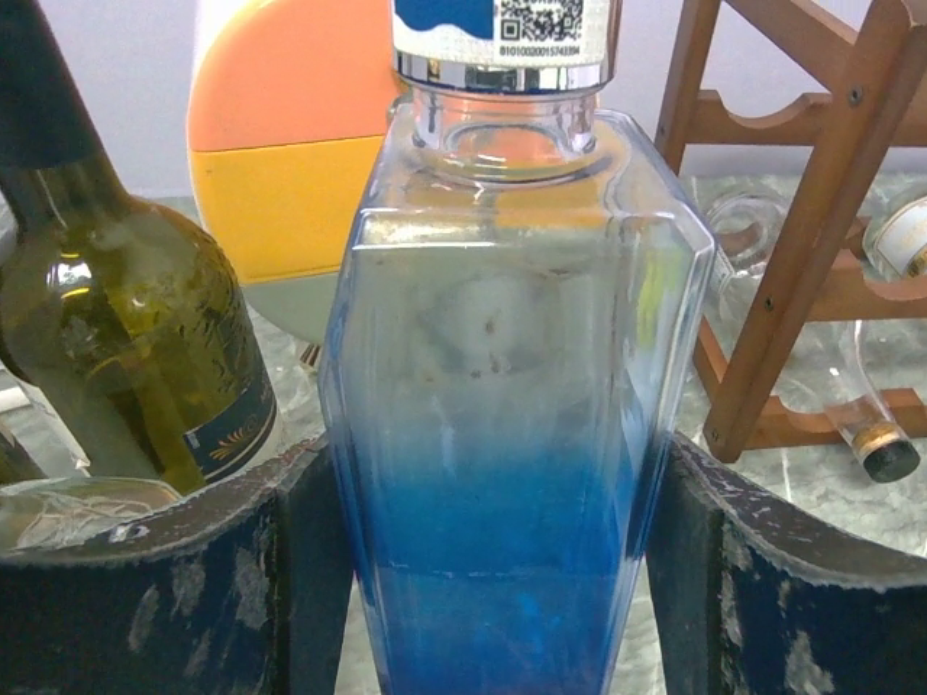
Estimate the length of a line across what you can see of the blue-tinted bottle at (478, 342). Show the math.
Actual size ≈ 5.7 cm
Edge pixels: (331, 316), (683, 380)
Size in pixels = sqrt((683 - 331)^2 + (380 - 316)^2) = 358 px
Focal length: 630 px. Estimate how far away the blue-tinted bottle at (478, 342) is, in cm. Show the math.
Distance from the camera = focal length * actual size / size in pixels = 630 * 5.7 / 358 = 10.0 cm
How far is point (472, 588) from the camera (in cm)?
12.0
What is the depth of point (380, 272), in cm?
8.2
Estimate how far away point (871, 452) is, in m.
0.354
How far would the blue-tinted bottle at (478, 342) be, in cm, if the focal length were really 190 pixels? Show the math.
Distance from the camera = focal length * actual size / size in pixels = 190 * 5.7 / 358 = 3.0 cm
